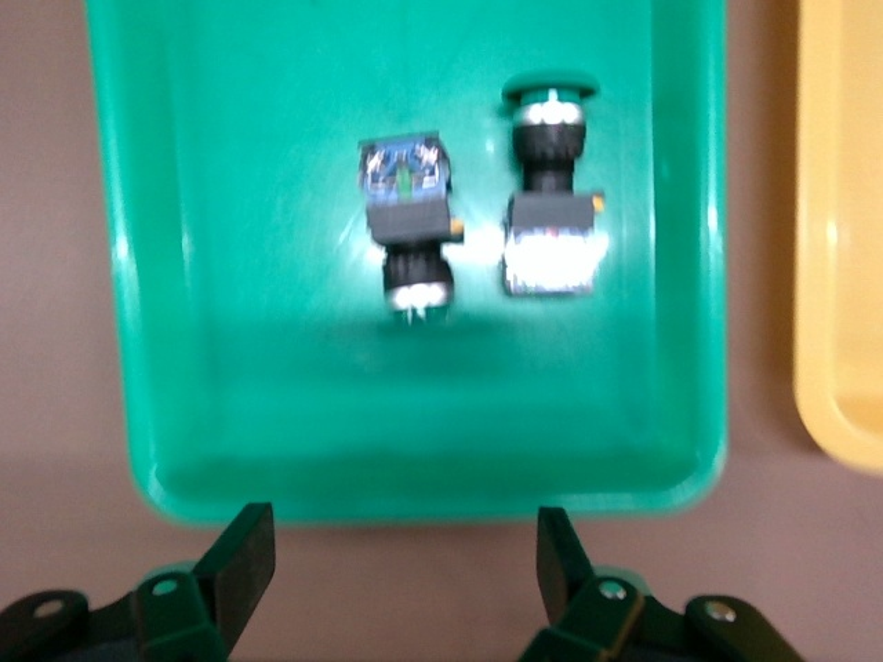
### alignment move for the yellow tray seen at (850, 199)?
Right: 186 mm, up: 109 mm.

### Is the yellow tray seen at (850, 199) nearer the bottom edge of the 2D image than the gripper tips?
No.

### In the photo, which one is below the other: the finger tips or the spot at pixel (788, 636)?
The spot at pixel (788, 636).

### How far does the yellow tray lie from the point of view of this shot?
228 mm.

